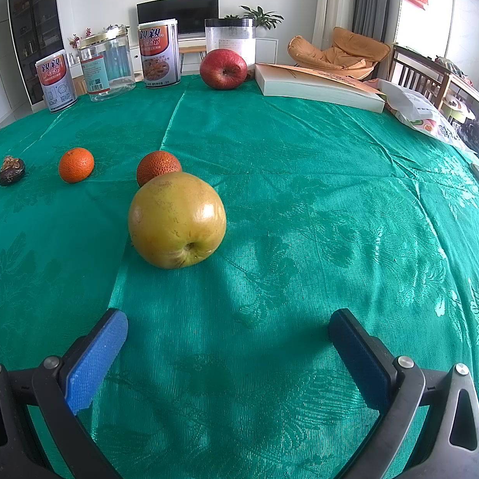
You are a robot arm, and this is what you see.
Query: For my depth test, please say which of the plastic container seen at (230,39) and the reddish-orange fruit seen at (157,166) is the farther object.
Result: plastic container
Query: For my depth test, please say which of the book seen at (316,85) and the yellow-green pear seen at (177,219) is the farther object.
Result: book
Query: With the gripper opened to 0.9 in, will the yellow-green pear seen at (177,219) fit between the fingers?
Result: no
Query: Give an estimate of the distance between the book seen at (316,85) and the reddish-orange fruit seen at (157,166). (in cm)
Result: 27.5
